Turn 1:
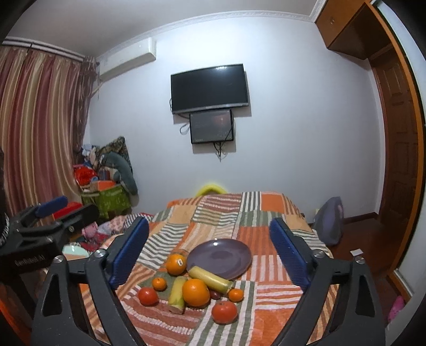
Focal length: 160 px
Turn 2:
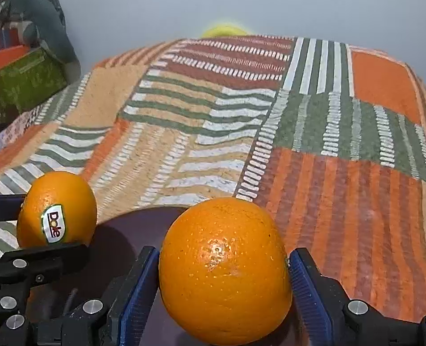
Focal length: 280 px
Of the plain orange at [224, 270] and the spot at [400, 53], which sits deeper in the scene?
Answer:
The spot at [400, 53].
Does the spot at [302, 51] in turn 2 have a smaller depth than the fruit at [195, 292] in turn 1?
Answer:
No.
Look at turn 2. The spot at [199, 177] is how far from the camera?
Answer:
0.27 metres.
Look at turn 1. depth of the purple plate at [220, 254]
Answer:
0.48 metres.
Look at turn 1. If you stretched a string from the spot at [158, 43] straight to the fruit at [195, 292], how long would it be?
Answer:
2.24 metres.
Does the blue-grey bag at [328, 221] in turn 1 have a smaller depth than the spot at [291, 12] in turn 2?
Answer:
No.
